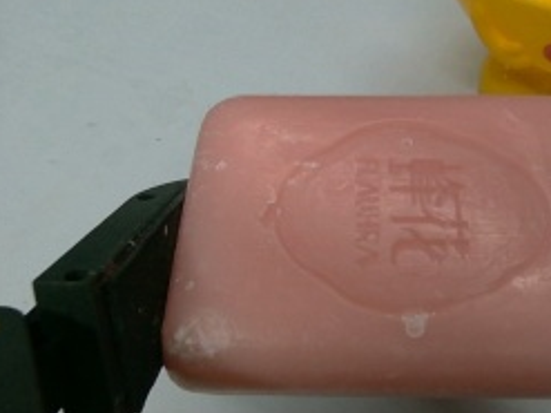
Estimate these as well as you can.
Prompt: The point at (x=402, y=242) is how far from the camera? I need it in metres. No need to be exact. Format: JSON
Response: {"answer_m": 0.07}

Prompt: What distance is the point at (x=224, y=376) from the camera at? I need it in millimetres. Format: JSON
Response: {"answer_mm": 72}

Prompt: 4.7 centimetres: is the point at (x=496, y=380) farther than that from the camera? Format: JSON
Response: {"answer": true}

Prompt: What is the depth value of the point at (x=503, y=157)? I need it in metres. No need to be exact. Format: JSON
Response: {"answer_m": 0.07}

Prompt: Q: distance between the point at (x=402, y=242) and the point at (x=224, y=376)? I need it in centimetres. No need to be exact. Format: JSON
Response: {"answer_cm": 3}

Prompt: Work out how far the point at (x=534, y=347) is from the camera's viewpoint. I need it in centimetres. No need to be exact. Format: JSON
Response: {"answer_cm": 6}

